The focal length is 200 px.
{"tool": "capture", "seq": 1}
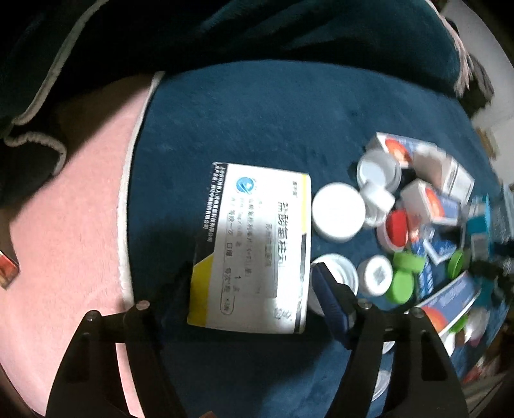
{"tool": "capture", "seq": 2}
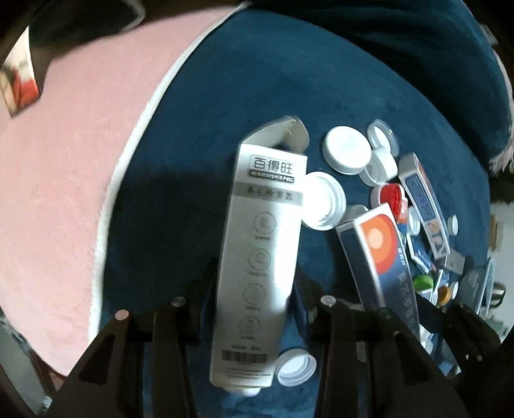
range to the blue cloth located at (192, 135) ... 4.8 inches
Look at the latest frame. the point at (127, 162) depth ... 4.2 inches
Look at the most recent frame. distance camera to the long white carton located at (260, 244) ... 3.3 inches
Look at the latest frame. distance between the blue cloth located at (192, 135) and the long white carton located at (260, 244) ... 3.5 inches
